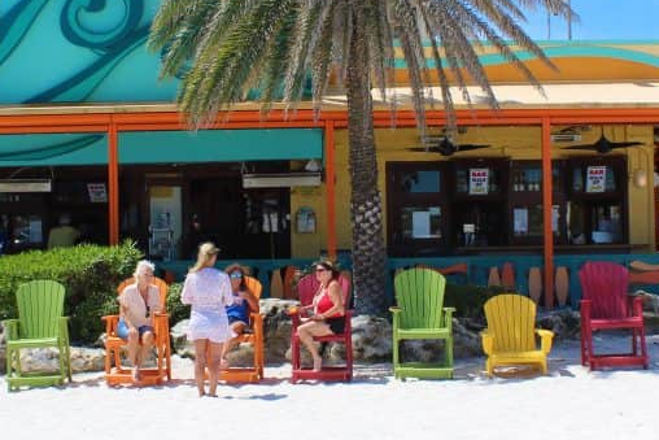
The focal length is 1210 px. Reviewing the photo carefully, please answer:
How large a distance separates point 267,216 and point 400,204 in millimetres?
2176

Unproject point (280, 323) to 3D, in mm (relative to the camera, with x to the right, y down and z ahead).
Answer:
(-537, 1134, 13356)

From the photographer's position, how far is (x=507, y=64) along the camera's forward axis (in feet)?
62.4

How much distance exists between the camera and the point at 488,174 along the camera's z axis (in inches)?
763

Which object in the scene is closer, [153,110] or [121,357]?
[121,357]

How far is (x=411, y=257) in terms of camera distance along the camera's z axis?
17.6 m

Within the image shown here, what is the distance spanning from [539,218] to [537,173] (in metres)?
0.72

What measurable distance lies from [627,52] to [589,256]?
397cm

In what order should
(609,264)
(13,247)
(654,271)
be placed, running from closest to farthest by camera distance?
(609,264)
(654,271)
(13,247)

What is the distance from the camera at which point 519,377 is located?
12.2 m

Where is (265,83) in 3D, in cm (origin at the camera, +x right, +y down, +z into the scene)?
(-79, -168, 1484)

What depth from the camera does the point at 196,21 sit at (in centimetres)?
1448

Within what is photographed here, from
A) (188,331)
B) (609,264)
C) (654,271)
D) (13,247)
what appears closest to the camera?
(188,331)

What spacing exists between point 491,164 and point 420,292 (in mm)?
7104

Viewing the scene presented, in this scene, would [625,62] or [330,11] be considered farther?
[625,62]

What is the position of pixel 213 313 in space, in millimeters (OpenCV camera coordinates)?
(-1084, 873, 11324)

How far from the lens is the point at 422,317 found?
41.6 ft

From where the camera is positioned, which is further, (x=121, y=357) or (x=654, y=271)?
(x=654, y=271)

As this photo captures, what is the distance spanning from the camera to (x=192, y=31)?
14.6 m

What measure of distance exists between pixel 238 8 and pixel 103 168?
7.02m

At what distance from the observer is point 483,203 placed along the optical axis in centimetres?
1948

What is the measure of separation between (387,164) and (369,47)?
592 centimetres

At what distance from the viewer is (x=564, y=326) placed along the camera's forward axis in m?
14.6
